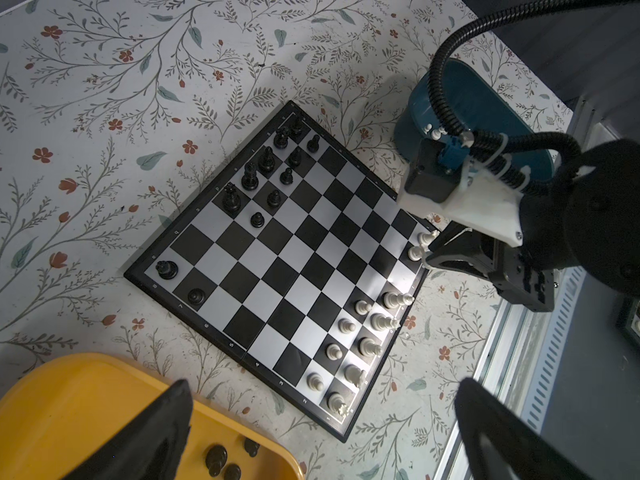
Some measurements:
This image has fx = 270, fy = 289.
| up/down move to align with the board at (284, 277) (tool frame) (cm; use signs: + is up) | -8.9 |
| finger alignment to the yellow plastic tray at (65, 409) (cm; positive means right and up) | (-23.0, -14.8) |
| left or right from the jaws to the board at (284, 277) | left |
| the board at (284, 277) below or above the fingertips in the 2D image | above |
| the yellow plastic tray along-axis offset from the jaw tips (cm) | 9.4 |
